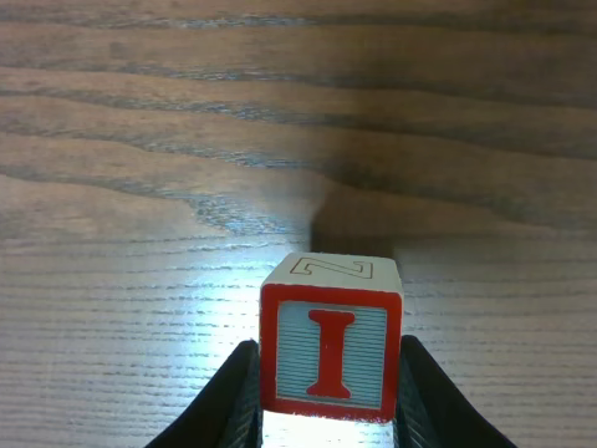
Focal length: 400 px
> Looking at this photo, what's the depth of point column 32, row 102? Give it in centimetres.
Close to 13.2 centimetres.
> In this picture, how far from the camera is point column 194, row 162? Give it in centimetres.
12.8 centimetres, roughly.
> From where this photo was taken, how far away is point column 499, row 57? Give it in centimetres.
Estimated at 10.8 centimetres.
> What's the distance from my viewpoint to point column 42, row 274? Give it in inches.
Around 5.7 inches.
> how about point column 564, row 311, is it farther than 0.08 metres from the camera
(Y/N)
Y
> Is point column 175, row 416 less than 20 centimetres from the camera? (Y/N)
Y
